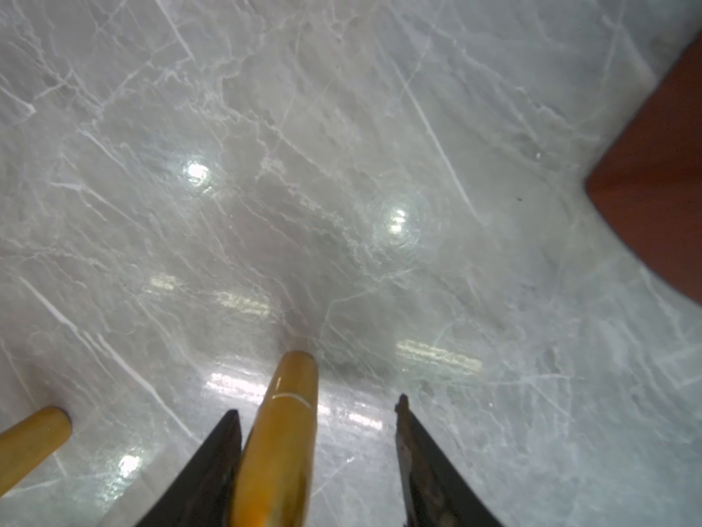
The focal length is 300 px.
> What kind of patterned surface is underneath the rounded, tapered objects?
A shiny, marble-like surface
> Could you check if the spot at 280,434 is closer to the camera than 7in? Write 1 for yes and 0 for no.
1
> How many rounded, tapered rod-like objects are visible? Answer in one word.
Two
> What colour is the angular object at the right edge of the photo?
The angular object at the right edge is reddish brown.
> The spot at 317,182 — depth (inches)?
4.6in
